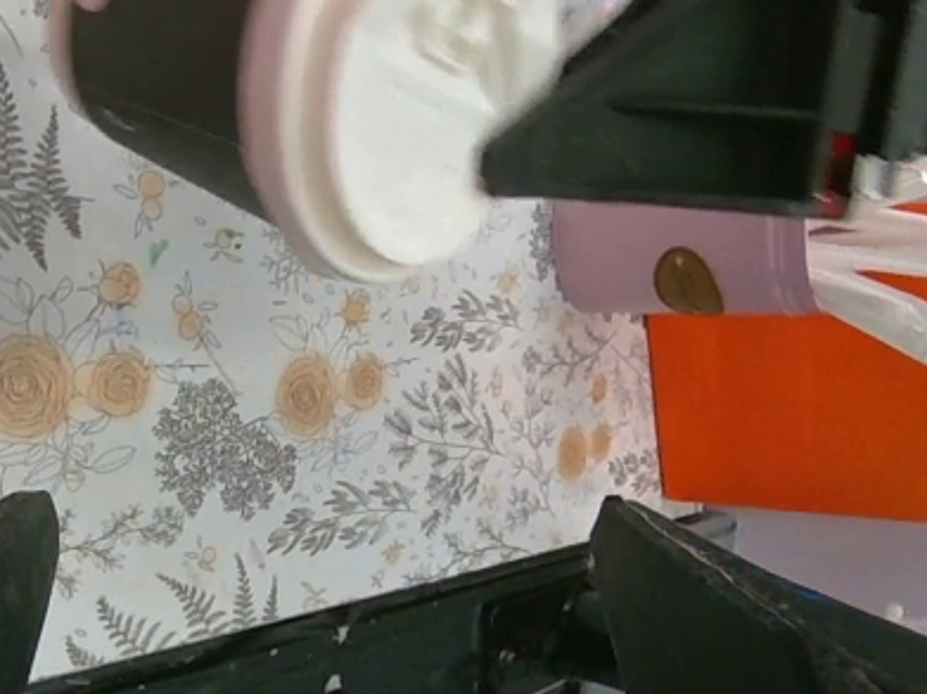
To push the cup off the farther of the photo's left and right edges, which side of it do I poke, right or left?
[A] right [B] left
[B] left
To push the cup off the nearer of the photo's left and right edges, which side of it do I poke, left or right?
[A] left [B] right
[B] right
